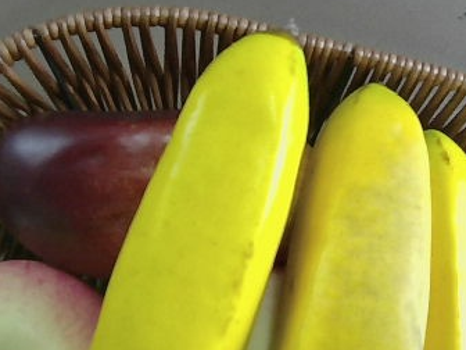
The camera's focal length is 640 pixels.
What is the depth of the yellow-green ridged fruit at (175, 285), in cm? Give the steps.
True span: about 3.8 cm
Edges: (115, 266), (255, 311)
Apparent span = sqrt((255 - 115)^2 + (311 - 266)^2) = 147 px
Distance = focal length * true span / apparent span = 640 * 3.8 / 147 = 16.5 cm
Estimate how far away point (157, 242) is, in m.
0.162
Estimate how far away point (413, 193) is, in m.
0.174
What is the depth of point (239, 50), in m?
0.180
